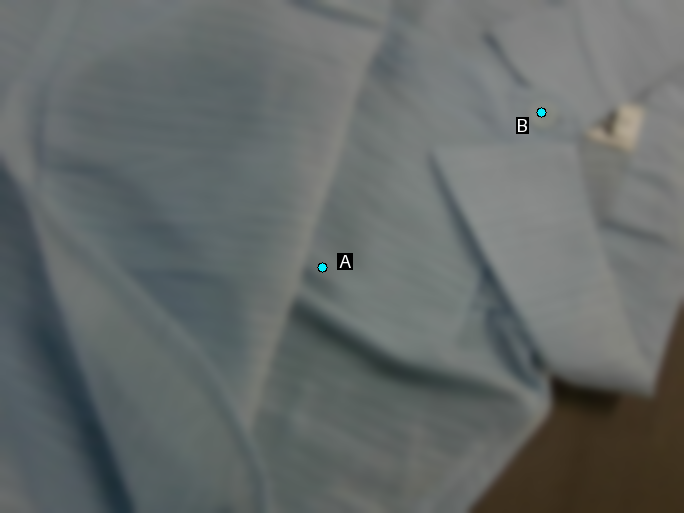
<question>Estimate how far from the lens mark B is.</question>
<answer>213 mm</answer>
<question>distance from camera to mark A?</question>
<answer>182 mm</answer>
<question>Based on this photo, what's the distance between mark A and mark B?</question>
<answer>118 mm</answer>
